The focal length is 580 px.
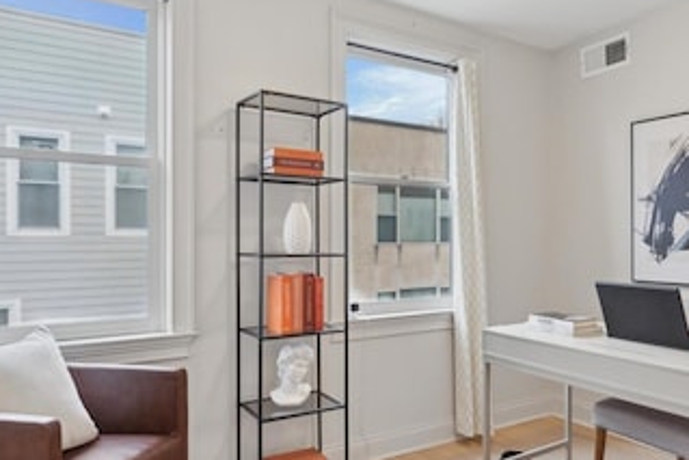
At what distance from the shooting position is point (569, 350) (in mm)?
2195

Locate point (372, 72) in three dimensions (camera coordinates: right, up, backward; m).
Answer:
(0.19, 0.93, -3.42)

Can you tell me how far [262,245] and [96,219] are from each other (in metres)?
0.72

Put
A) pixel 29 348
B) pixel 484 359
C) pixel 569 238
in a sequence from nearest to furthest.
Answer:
pixel 29 348, pixel 484 359, pixel 569 238

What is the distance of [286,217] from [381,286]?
811 mm

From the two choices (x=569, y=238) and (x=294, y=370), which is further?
(x=569, y=238)

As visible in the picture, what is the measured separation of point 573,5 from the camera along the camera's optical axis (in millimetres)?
3177

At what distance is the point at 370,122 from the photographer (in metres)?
3.40

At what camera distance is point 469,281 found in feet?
11.3

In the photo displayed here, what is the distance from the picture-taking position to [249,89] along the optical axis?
117 inches

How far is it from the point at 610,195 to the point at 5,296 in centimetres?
320

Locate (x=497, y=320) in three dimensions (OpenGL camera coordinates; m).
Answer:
(1.03, -0.60, -3.70)

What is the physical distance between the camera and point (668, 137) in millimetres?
3072

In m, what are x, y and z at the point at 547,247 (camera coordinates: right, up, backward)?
(1.46, -0.12, -3.91)

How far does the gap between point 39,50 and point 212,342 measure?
146 centimetres

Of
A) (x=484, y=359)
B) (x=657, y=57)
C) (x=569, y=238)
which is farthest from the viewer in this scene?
(x=569, y=238)

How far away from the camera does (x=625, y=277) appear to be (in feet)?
10.9

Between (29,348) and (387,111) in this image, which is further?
(387,111)

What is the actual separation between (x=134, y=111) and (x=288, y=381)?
1.44m

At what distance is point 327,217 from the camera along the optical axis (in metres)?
3.14

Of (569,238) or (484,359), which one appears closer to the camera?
(484,359)

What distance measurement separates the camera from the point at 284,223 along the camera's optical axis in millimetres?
2955

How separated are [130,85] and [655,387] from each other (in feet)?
8.39
